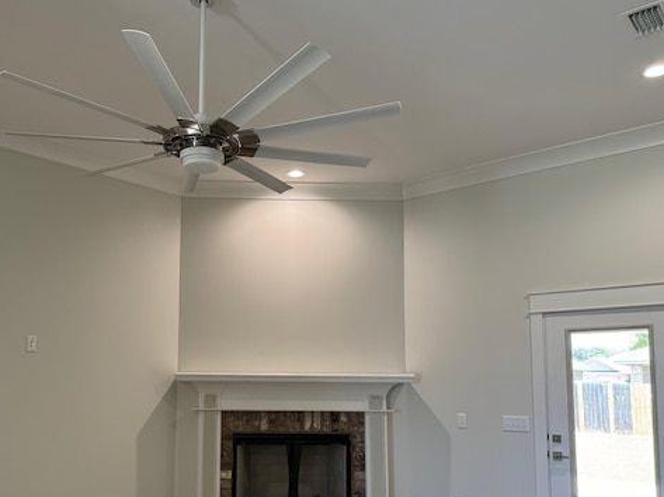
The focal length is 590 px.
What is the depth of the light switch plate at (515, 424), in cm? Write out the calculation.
Edge pixels: (502, 423), (529, 424)
Actual size ≈ 21.7 cm
Size in pixels = √((529 − 502)² + (424 − 423)²) = 27 px
Distance from the camera = focal length × actual size ÷ size in pixels = 590 × 21.7 ÷ 27 = 474.2 cm
